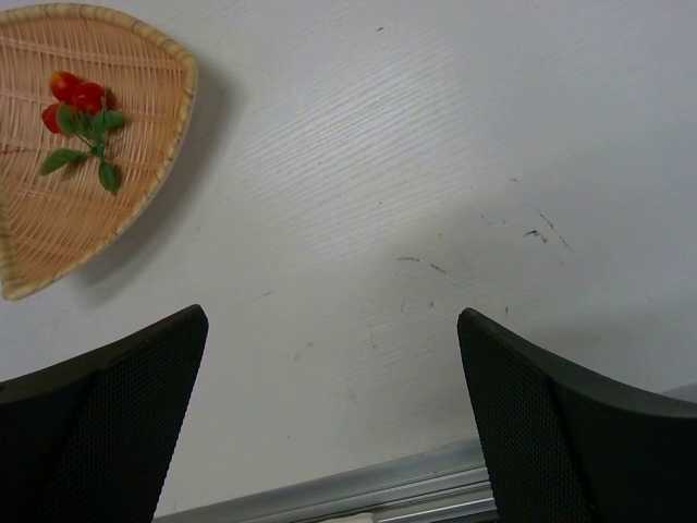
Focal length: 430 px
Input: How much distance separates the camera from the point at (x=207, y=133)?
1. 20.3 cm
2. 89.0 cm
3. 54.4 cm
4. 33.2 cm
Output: 4. 33.2 cm
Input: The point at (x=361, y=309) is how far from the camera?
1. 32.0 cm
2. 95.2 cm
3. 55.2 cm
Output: 1. 32.0 cm
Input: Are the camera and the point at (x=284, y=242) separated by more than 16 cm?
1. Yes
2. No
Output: 1. Yes
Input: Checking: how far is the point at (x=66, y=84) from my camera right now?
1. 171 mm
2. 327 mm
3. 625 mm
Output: 2. 327 mm
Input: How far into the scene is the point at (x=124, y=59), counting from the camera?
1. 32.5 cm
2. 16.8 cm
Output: 1. 32.5 cm
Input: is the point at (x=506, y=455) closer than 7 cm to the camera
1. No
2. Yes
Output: 1. No
